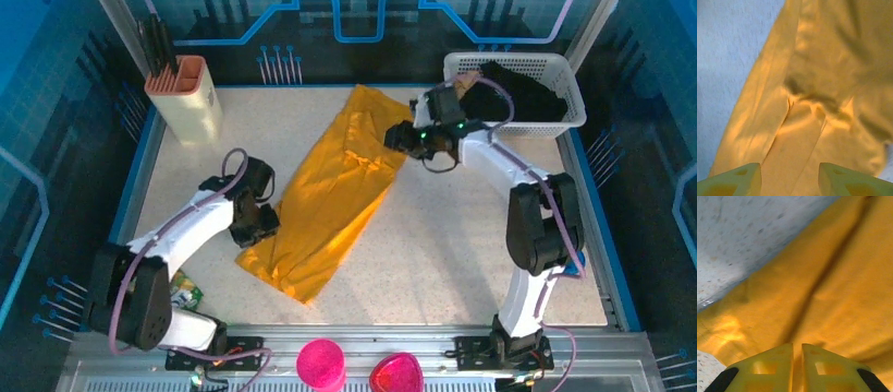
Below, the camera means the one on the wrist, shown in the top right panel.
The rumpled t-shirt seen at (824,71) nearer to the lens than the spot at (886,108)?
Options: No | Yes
No
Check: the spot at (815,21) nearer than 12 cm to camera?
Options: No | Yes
No
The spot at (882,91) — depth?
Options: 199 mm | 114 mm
199 mm
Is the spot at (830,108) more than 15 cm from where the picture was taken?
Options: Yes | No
Yes
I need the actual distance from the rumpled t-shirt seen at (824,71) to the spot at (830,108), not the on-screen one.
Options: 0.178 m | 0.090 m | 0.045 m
0.045 m
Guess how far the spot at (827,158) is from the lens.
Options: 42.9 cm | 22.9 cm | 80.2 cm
22.9 cm
